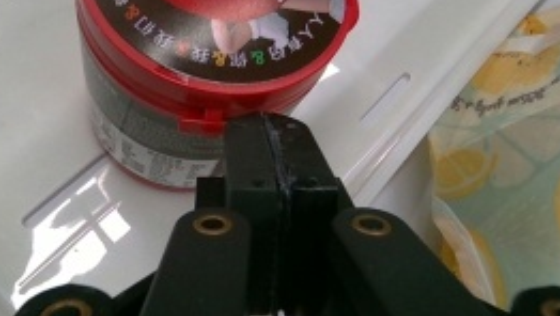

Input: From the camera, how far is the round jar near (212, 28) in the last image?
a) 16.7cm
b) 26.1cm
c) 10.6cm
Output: c) 10.6cm
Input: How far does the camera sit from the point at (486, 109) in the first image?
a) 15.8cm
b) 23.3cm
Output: a) 15.8cm
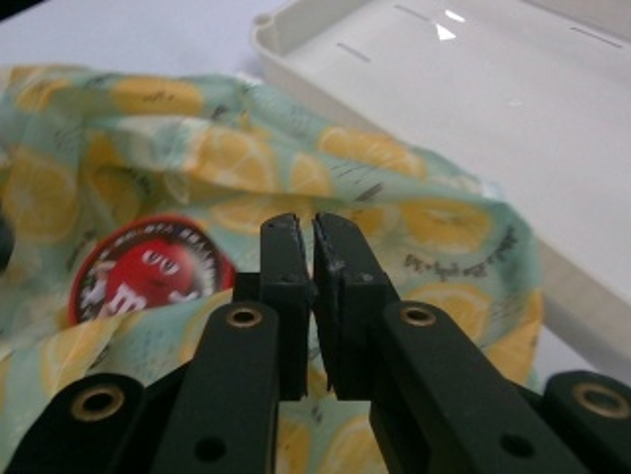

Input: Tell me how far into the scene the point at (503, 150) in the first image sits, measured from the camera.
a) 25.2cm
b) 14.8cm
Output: b) 14.8cm
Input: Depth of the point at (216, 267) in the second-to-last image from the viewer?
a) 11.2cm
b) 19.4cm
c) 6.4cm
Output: c) 6.4cm
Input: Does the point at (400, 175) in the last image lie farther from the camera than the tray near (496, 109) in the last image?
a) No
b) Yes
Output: a) No
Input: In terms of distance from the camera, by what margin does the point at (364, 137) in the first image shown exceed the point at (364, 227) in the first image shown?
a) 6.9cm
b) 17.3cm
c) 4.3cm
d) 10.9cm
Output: d) 10.9cm
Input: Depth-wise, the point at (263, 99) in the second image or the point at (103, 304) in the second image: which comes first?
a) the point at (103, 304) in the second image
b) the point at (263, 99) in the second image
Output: a) the point at (103, 304) in the second image
